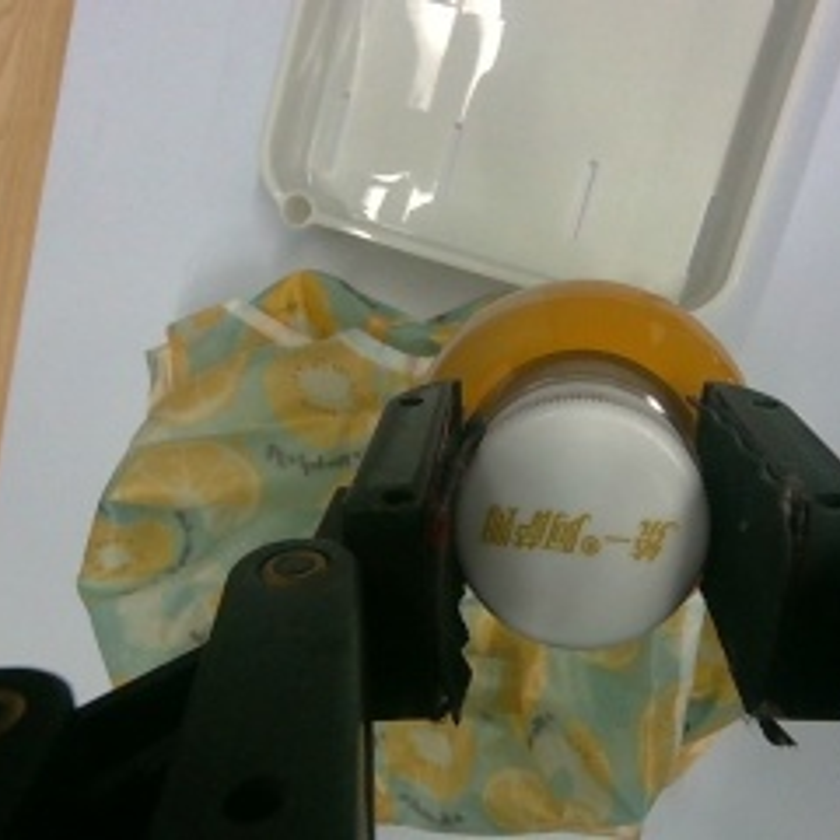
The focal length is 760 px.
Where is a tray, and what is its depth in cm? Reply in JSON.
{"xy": [299, 120], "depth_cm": 32.9}
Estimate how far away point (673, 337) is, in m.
0.12
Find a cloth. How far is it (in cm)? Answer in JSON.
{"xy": [204, 474], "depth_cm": 26.7}
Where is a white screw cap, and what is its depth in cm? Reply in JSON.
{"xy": [575, 526], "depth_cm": 9.1}
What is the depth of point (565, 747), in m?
0.29
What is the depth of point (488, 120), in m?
0.34
